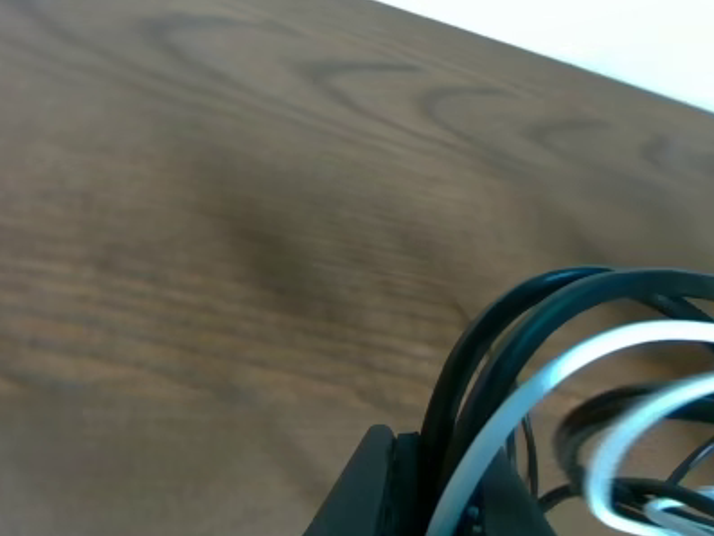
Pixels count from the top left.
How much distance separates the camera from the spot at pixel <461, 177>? 45.0 centimetres
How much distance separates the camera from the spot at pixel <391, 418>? 35.2 centimetres
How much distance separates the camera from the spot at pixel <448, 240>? 42.0 centimetres
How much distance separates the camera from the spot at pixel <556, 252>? 44.8 centimetres
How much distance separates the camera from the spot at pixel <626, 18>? 50.7 centimetres
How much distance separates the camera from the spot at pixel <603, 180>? 50.3 centimetres
